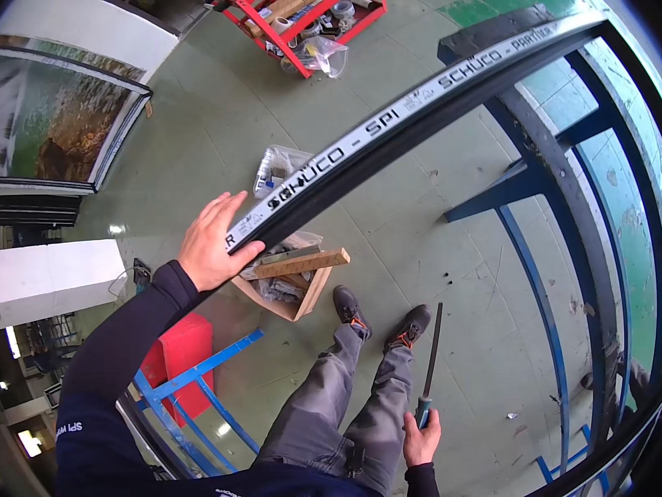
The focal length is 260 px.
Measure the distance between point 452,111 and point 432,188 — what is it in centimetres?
82.2

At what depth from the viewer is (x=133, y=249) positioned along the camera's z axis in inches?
68.54

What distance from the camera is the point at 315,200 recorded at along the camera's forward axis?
0.355m

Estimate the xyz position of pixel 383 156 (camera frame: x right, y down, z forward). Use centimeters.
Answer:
(7.1, -12.2, 31.8)

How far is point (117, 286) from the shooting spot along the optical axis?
1730 millimetres

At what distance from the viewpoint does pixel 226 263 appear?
0.321m

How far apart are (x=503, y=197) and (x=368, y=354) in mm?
1015

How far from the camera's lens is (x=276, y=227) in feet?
1.217

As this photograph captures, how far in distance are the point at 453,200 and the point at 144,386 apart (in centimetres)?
146.4

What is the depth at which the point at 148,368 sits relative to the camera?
1.498m

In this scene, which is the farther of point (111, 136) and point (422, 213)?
point (111, 136)

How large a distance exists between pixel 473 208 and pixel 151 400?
126.2cm

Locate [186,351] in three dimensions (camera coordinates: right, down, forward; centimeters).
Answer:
(-82.1, 58.9, 120.2)

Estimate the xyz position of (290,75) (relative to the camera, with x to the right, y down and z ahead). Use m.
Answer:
(-0.214, -0.974, 1.183)

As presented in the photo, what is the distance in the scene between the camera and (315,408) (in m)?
0.572

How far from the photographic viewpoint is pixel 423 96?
0.242 metres

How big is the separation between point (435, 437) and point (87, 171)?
3.808 meters

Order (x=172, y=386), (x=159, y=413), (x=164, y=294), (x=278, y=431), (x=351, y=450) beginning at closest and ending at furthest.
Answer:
1. (x=164, y=294)
2. (x=351, y=450)
3. (x=278, y=431)
4. (x=159, y=413)
5. (x=172, y=386)

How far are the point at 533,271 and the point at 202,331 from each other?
1652 millimetres

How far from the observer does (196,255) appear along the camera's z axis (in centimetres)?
30.7

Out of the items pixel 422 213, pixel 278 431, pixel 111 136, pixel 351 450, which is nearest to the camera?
pixel 351 450

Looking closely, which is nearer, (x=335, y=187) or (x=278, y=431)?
(x=335, y=187)
